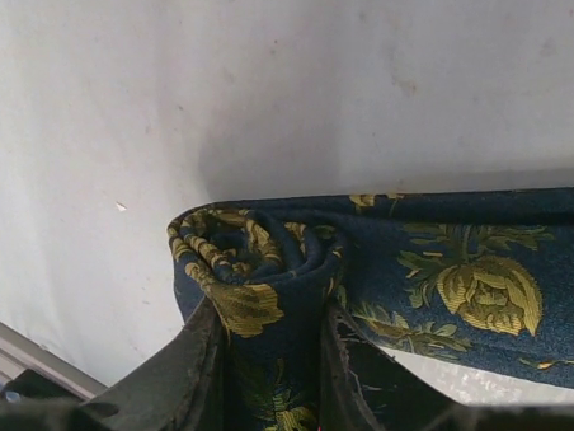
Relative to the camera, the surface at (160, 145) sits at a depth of 18.0 centimeters.
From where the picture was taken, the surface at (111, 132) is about 19.1 centimeters away.
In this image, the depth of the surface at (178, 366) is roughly 9.1 centimeters.
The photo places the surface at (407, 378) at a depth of 8.6 centimeters.
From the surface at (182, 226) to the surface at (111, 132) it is 5.5 centimeters.
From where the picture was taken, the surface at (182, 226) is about 15.8 centimeters away.
